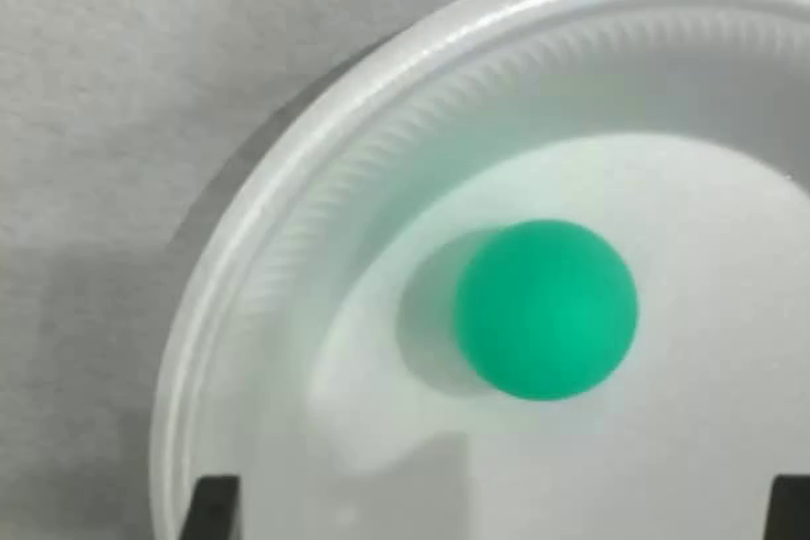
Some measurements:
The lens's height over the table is 22.5 cm.
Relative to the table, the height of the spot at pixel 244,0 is 0.0 cm.
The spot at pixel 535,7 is 2.6 cm above the table.
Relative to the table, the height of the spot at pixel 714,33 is 2.0 cm.
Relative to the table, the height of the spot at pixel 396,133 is 2.1 cm.
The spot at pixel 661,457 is 0.0 cm above the table.
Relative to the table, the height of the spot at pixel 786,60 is 1.9 cm.
